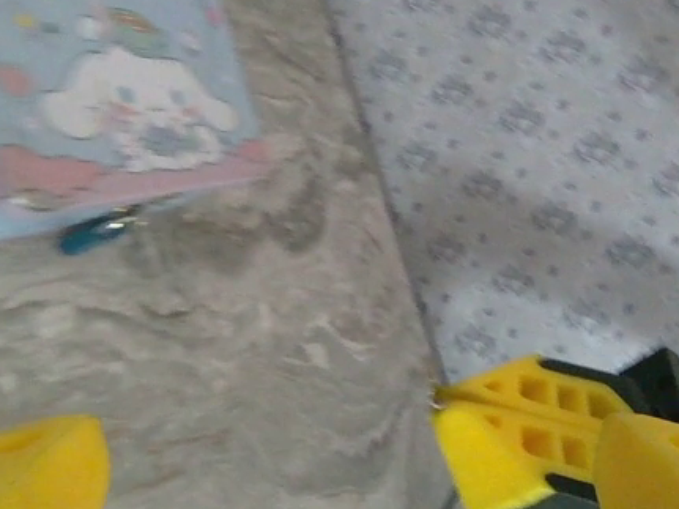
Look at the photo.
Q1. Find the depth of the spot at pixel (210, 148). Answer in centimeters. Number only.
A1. 31

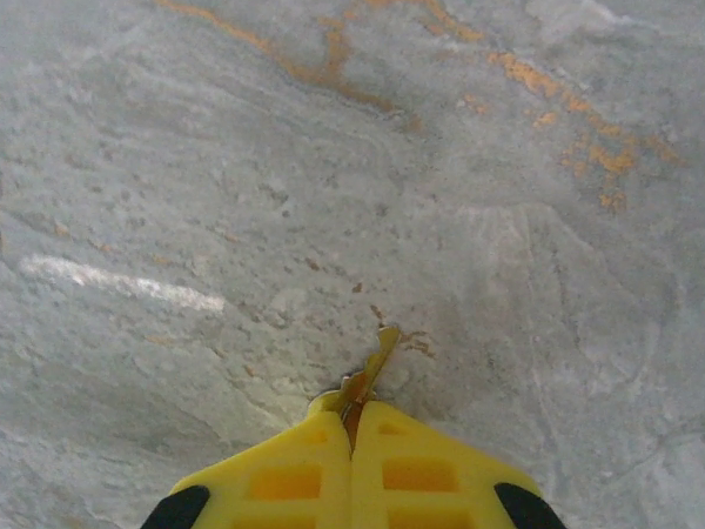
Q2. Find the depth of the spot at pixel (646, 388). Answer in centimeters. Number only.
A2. 9

